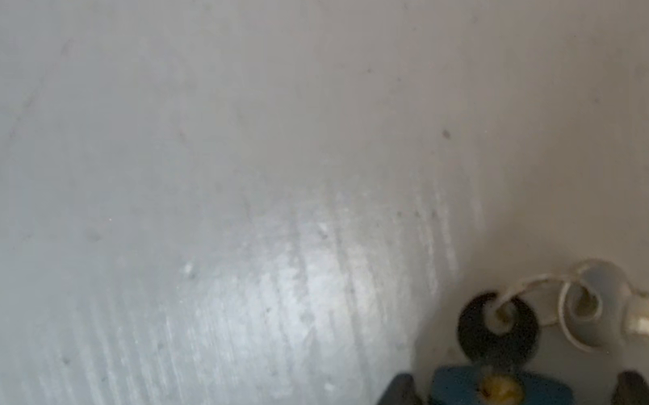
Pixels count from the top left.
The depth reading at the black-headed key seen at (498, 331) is 9.6 cm.
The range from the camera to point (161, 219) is 11.0 cm.
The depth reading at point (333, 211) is 10.0 cm.
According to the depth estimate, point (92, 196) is 11.3 cm from the camera.
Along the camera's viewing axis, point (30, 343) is 12.8 cm out.
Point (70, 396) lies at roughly 13.0 cm from the camera.
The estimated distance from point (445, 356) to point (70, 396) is 7.0 cm.
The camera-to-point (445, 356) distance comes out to 10.3 cm.
